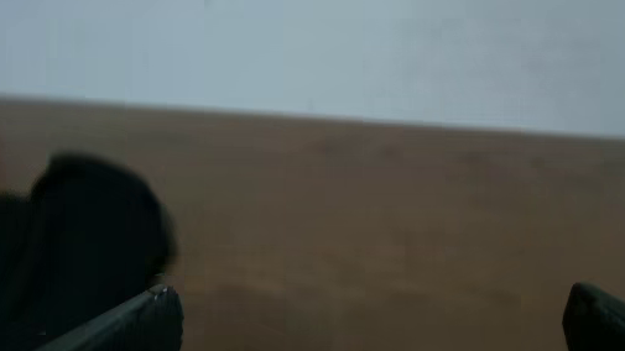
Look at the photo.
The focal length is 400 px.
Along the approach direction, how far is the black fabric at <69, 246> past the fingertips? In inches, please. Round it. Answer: About 6 in along the axis.
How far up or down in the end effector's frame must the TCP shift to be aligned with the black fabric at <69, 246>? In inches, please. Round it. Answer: Move 4 in down.
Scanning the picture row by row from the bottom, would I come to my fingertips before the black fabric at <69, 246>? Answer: Yes.
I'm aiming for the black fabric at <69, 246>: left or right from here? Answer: Left, I think.
